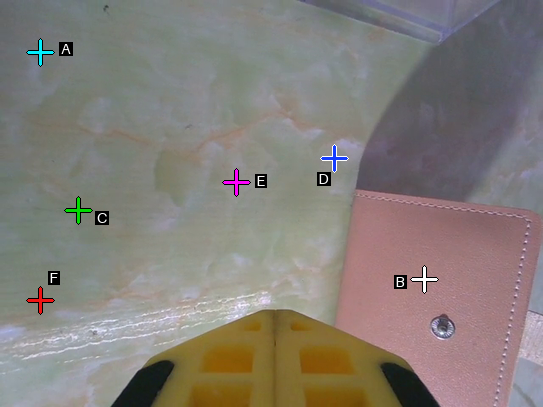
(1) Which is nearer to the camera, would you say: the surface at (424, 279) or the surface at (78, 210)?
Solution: The surface at (78, 210).
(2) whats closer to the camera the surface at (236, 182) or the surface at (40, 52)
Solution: The surface at (40, 52).
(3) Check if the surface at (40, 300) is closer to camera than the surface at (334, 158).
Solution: Yes.
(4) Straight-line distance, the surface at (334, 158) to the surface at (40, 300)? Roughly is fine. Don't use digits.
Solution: Thirteen centimetres.
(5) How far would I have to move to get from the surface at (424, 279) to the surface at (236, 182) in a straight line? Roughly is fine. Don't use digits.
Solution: Nine centimetres.
